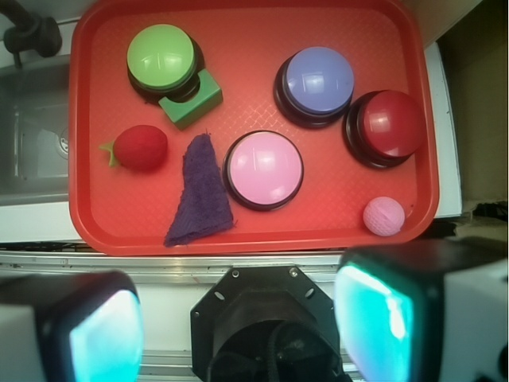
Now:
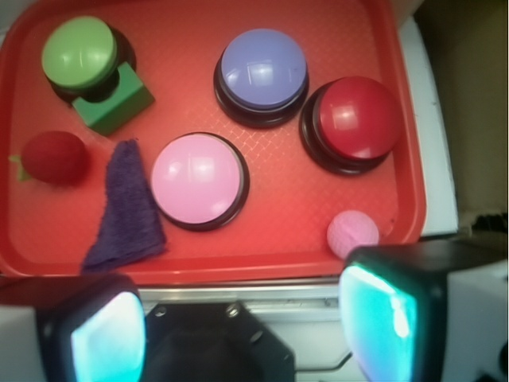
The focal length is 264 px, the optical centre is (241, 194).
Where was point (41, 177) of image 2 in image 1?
[132, 164]
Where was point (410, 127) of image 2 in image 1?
[430, 132]
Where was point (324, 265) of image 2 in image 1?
[359, 239]
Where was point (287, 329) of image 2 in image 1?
[329, 289]
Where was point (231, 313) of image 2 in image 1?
[292, 274]
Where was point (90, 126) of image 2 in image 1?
[174, 123]
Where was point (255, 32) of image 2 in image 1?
[313, 49]
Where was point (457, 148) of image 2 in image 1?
[464, 149]
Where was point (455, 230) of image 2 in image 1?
[459, 214]
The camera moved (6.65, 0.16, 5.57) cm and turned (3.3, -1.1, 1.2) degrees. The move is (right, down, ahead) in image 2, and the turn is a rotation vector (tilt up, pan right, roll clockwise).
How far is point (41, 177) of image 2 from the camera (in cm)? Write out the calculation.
Same point in image 1: (132, 164)
Lens distortion: too large to triangulate
Depth ≈ 22.0 cm
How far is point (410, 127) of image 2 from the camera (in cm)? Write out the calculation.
Same point in image 1: (430, 132)
Lens distortion: too large to triangulate
Depth ≈ 23.0 cm
